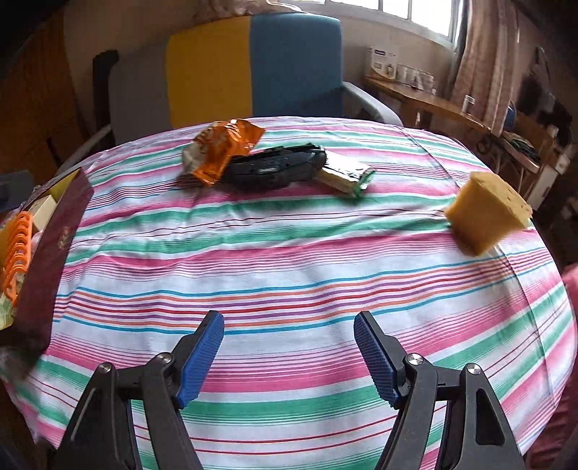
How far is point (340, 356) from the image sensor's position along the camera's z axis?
124mm

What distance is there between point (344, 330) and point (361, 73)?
1274mm

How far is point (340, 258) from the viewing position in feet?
0.564

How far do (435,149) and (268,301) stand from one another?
1.336ft

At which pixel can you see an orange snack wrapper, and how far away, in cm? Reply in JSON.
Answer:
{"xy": [224, 148], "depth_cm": 23.1}

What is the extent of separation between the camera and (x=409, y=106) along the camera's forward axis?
1.910ft

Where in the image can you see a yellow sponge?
[487,212]

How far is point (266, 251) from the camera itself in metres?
0.179

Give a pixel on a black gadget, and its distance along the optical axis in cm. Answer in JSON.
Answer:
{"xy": [274, 166], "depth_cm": 20.7}

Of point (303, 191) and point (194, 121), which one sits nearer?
point (303, 191)

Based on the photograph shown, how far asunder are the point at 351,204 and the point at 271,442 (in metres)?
0.213

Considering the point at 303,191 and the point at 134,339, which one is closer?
the point at 134,339

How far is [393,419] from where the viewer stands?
0.310ft

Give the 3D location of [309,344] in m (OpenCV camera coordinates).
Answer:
(0.013, 0.056, 0.130)

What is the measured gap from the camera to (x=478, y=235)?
0.540 feet

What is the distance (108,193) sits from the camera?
0.247 m

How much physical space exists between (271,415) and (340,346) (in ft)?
0.196

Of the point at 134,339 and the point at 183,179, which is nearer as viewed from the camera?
the point at 134,339

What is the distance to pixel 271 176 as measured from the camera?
207 mm

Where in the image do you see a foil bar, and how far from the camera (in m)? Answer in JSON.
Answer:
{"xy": [343, 175], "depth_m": 0.219}

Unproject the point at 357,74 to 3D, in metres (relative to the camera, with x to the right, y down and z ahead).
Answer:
(0.365, -0.948, 0.843)
